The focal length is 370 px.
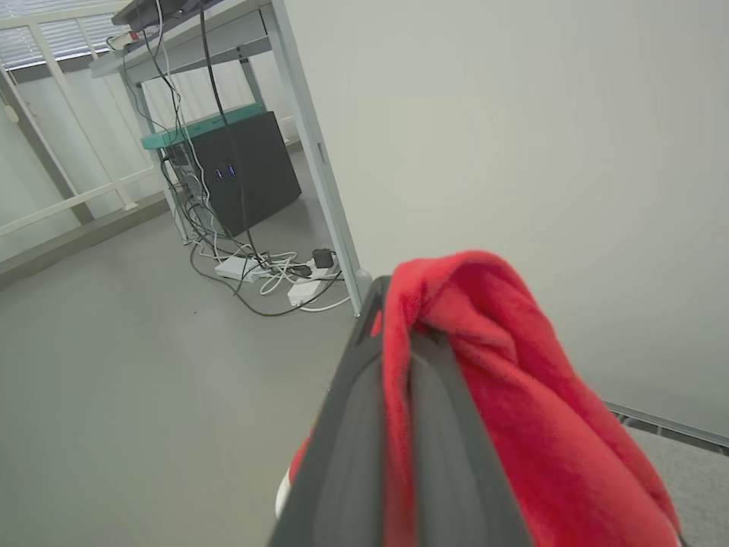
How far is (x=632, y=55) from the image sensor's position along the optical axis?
1.014 ft

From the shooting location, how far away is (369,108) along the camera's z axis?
0.532 metres

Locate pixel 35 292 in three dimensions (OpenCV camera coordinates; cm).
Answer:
(-147.8, 8.3, 178.5)

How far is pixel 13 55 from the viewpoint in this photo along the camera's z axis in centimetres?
166.4

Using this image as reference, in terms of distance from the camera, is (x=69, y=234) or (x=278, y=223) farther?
(x=69, y=234)

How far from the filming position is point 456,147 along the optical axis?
478 millimetres

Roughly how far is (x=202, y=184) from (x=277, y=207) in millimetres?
310

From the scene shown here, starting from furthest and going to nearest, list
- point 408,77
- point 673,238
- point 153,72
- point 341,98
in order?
point 153,72 → point 341,98 → point 408,77 → point 673,238

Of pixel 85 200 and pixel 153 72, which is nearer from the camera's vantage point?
pixel 153 72

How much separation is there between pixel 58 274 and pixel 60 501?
4.619 ft

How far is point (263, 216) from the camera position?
1.618 meters

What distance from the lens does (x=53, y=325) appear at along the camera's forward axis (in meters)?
1.457

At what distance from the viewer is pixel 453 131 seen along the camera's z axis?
0.469m

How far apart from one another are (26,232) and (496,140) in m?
2.338

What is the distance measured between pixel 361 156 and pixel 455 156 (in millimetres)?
169

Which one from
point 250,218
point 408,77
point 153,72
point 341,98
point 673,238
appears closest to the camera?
point 673,238

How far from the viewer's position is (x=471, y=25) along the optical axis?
0.386m

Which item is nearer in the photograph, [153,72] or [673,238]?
[673,238]

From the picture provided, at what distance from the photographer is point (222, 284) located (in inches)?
52.49

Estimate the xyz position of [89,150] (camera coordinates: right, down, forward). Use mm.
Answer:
(-1357, -608, 1930)

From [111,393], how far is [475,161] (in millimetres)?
1091

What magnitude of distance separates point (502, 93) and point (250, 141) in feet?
4.204

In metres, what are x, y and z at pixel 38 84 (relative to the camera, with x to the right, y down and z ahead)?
(-1.473, -0.854, 1.739)
